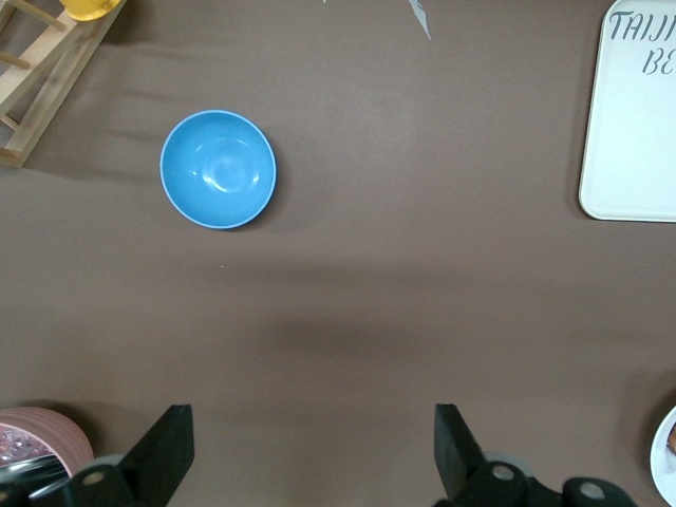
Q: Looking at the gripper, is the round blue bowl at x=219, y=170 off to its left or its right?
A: Left
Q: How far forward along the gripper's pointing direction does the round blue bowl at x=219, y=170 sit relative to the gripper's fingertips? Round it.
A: About 36 centimeters
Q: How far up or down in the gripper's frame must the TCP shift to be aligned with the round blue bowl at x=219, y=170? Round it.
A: 14 centimeters up
